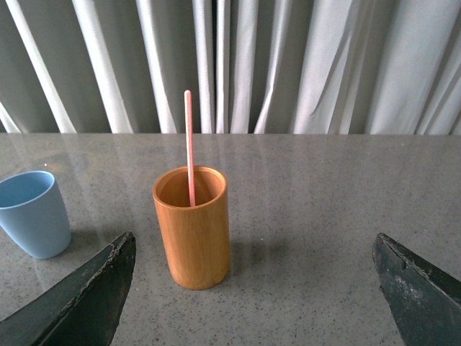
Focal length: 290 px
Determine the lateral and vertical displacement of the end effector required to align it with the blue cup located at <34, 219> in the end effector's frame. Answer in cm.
24.7 left and 14.9 down
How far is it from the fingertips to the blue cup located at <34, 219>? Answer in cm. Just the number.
34.8
